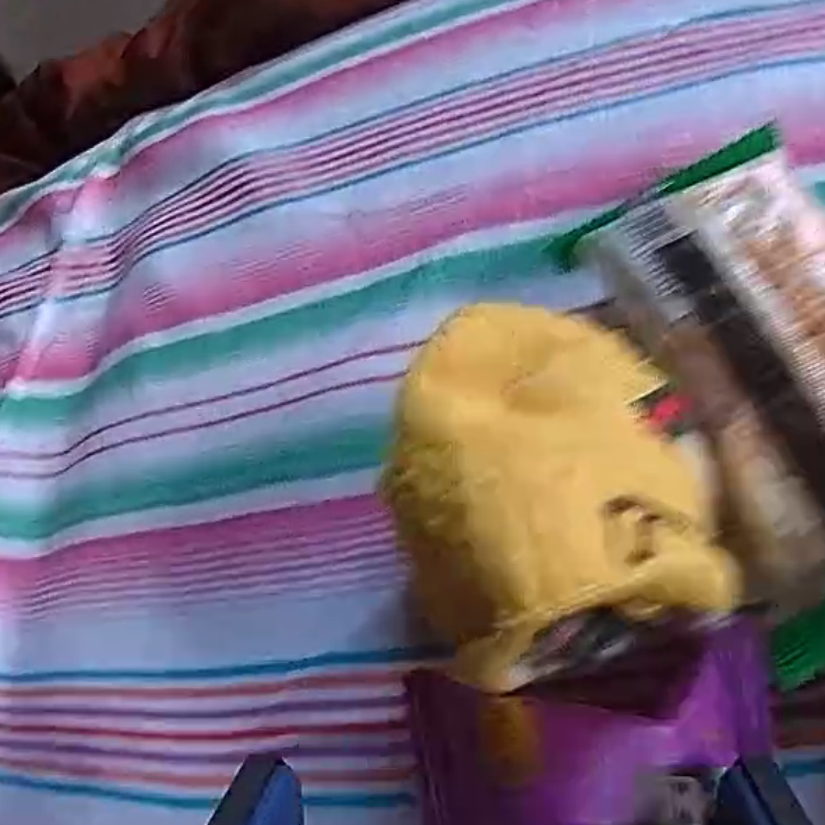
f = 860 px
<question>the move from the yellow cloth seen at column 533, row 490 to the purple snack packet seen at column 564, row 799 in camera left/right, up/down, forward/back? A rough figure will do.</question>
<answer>0 cm right, 4 cm down, 1 cm forward</answer>
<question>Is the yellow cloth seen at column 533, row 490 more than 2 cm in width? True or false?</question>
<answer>true</answer>
